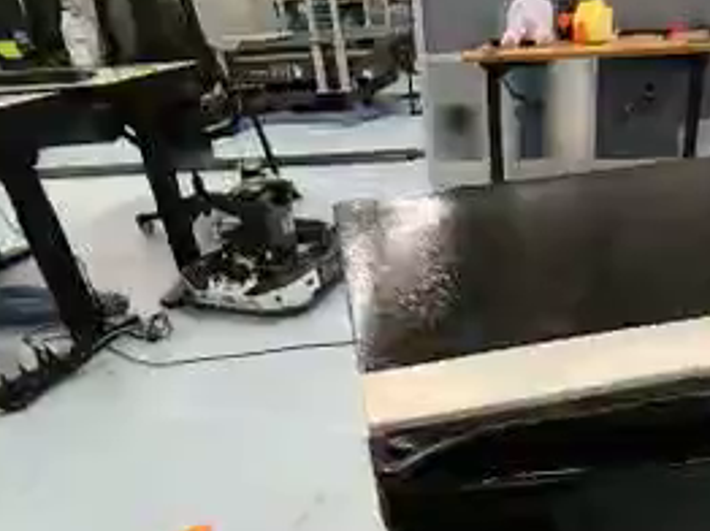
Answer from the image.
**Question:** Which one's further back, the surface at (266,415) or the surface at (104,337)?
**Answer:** surface at (104,337)

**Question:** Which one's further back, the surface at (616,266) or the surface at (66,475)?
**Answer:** surface at (66,475)

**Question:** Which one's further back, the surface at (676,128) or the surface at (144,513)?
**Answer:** surface at (676,128)

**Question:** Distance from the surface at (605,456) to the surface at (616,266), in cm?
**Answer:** 17

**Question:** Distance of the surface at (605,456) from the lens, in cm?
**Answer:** 27

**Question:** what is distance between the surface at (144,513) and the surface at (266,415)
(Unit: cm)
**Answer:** 40

